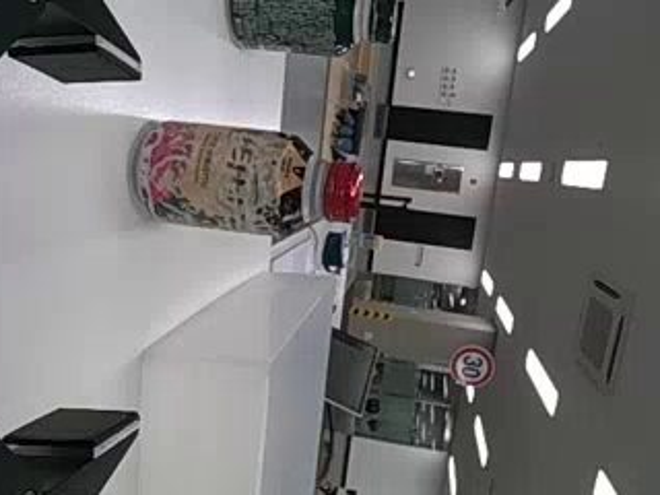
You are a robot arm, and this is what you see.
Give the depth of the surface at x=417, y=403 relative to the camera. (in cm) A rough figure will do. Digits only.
809
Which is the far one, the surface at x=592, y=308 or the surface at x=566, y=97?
surface at x=566, y=97
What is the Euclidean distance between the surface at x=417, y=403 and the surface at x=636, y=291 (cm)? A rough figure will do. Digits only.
565
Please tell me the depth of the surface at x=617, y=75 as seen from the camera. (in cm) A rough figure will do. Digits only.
372
